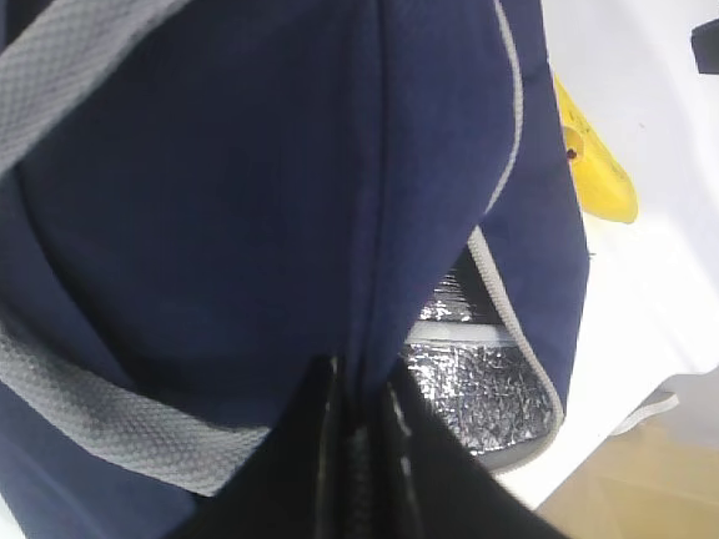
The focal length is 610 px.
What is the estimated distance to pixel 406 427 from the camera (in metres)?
0.090

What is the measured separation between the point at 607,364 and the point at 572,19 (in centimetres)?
26.1

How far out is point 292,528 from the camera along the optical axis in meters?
0.067

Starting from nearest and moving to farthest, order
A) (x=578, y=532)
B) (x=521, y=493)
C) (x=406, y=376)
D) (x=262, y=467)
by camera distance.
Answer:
(x=262, y=467) < (x=406, y=376) < (x=521, y=493) < (x=578, y=532)

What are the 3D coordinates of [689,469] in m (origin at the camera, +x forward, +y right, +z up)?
(1.637, 0.849, -0.514)

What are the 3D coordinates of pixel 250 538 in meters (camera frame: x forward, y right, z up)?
(0.064, -0.011, -0.027)

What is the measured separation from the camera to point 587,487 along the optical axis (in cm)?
146.5

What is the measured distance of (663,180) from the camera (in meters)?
0.512

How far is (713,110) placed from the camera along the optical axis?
55.4cm

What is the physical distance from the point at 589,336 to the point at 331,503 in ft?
1.357

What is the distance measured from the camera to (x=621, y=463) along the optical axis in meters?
1.529

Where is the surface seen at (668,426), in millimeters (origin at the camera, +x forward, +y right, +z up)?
(1518, 739, -374)

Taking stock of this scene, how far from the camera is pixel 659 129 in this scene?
514 mm

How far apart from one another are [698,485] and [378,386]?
6.079 ft

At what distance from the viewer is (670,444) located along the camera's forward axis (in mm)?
1614

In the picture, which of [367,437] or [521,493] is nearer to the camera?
[367,437]

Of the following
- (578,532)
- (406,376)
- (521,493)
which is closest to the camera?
(406,376)

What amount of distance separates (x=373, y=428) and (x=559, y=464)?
0.365 meters

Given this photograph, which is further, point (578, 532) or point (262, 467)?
point (578, 532)

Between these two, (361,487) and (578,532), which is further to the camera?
(578,532)

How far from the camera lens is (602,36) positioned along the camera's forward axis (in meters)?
0.484

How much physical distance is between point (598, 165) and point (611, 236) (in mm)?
84

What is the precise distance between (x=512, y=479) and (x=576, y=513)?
118.4cm
